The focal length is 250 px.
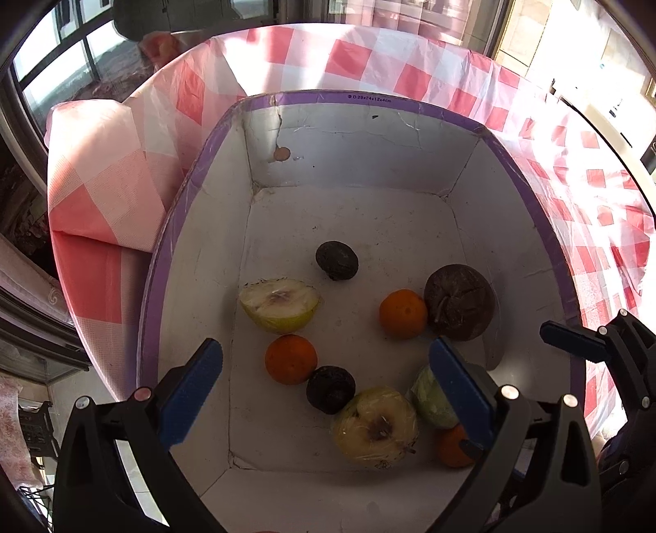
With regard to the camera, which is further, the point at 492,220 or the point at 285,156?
the point at 285,156

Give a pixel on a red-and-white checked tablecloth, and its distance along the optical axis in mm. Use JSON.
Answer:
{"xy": [369, 58], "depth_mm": 259}

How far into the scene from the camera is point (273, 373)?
0.172m

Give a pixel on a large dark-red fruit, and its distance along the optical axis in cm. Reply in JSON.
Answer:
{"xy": [458, 302], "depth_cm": 17.1}

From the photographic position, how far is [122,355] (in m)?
0.085

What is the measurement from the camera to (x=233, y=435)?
0.167 m

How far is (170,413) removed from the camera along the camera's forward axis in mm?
61

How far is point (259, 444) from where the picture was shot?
166 mm

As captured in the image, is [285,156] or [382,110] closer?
[382,110]

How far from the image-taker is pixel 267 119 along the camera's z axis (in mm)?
198

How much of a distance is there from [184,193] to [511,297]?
0.265m

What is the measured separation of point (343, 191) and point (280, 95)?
0.433 ft

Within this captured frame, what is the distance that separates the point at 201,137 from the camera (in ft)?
0.678

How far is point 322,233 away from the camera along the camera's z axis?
25.5 centimetres

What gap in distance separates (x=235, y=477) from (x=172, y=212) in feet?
0.642

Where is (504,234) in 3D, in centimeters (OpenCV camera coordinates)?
(16.4, -3.3, 19.0)

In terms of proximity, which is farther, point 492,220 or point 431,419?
point 492,220

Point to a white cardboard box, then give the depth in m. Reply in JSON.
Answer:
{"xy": [360, 135], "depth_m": 0.225}

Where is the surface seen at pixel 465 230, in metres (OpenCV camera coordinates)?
(0.157, -0.045, 0.255)

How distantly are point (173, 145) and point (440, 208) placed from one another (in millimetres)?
285
